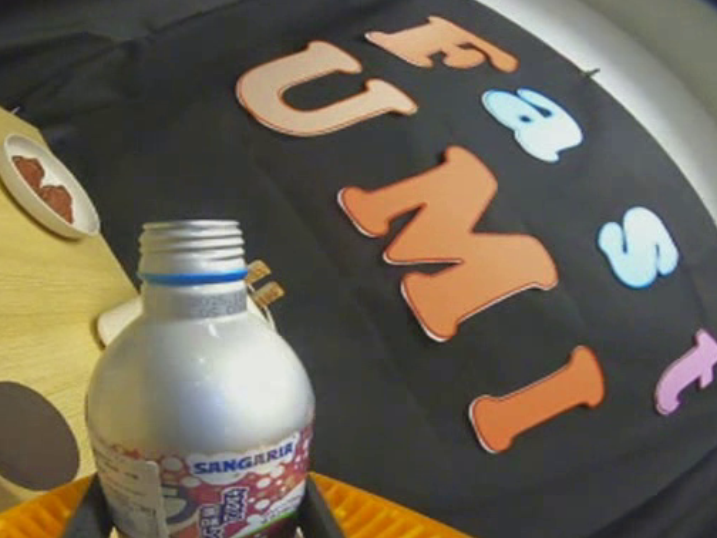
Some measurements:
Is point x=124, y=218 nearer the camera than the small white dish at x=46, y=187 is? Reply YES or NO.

NO

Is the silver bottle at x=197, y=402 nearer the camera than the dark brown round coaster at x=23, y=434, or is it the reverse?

The silver bottle

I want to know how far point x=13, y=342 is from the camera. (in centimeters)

26.4 cm

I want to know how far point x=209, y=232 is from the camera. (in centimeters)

10.6 cm

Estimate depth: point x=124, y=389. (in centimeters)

9.4 cm

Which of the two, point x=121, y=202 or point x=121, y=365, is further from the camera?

Point x=121, y=202

